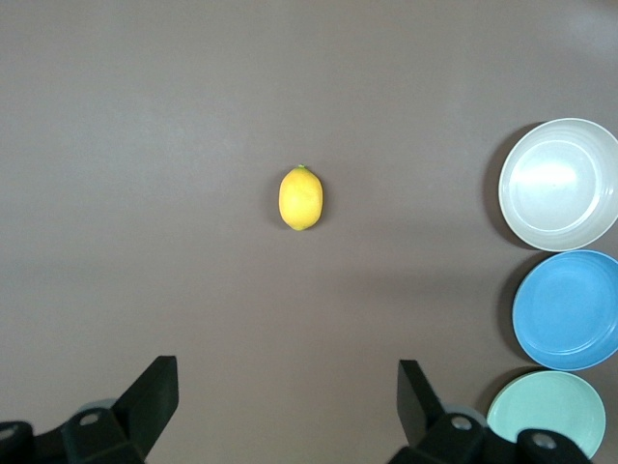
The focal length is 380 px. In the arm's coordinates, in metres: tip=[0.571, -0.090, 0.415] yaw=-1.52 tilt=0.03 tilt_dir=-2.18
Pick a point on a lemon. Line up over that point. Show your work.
Lemon: pixel (301, 188)
Where the gripper would land: (299, 247)
Offset right in the image ≈ 0.006 m
Offset up in the image ≈ 0.091 m
Image right, in the arm's axes = (cos(yaw), sin(yaw)) = (cos(-1.52), sin(-1.52)) = (0.051, -0.999)
Image up, in the arm's axes = (-sin(yaw), cos(yaw)) = (0.999, 0.051)
Move = offset right × image right + offset up × image up = 0.006 × (0.051, -0.999) + 0.091 × (0.999, 0.051) = (0.091, -0.001) m
New position = tip + move = (0.571, -0.090) + (0.091, -0.001) = (0.662, -0.091) m
Distance to move = √(0.091² + (-0.001)²) = 0.091 m
Already lined up (within 0.02 m)? 0.091 ≥ 0.02, so no
